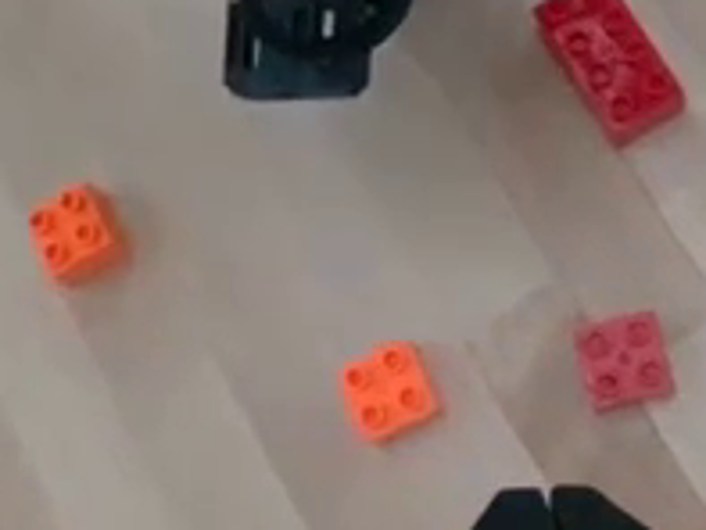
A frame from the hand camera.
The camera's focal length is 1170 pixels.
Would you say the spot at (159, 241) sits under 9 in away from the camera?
nope
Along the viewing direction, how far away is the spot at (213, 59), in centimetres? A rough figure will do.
53 cm from the camera.
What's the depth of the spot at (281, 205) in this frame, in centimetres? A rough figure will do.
The spot at (281, 205) sits about 51 cm away.
